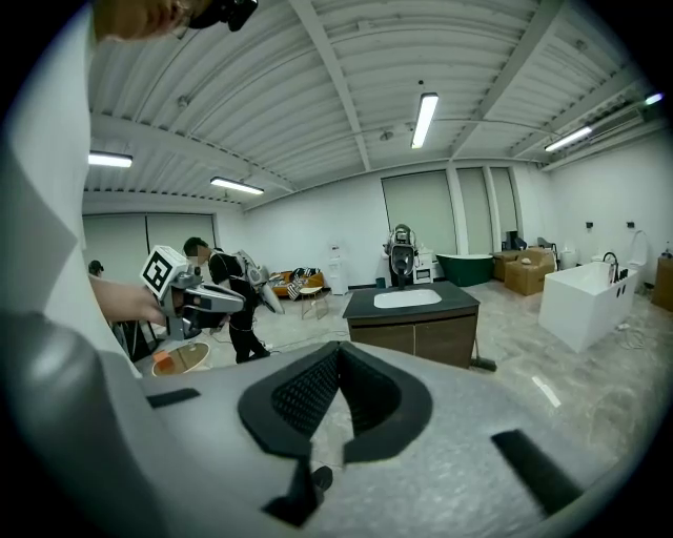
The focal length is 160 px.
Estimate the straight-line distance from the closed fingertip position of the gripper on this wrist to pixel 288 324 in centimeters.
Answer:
287.0

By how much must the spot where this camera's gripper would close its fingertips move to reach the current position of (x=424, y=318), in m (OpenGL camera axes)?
(0.508, -0.261, -0.720)

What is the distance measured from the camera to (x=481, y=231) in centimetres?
296.9

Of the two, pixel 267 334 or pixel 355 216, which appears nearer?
pixel 267 334

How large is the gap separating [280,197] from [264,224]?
39.07 inches

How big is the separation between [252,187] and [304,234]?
1.762 metres

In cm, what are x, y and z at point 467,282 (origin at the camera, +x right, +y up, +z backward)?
(258.5, -35.0, -264.6)

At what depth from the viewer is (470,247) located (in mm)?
3103

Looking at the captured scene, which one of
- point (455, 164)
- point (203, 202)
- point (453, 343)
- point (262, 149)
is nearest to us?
point (453, 343)

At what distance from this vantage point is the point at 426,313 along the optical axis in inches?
32.13

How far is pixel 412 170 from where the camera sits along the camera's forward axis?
10.517 feet

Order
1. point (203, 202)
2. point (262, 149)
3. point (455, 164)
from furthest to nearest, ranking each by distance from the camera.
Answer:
point (203, 202) → point (455, 164) → point (262, 149)

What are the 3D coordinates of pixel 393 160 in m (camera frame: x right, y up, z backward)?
(1.277, 2.370, -3.125)

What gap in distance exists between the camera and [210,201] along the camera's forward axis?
3.635m

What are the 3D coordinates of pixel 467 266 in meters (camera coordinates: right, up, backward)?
(2.526, -0.035, -2.595)

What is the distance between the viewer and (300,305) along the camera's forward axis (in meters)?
3.538

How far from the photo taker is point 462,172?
2.884 metres

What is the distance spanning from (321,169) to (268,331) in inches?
140.05

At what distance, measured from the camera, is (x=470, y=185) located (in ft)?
9.435

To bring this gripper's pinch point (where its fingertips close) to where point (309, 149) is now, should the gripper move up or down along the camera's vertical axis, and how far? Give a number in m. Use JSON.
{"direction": "up", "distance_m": 2.140}

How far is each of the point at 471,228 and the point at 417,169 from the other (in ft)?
6.130

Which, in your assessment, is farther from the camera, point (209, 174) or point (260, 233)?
point (260, 233)

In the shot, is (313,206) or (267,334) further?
(313,206)

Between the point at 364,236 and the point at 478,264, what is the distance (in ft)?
8.378

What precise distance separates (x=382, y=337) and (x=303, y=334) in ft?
5.380

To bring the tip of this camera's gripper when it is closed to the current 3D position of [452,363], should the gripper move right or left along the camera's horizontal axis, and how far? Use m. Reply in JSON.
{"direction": "right", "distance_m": 0.775}

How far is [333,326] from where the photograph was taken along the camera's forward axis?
2.376 meters
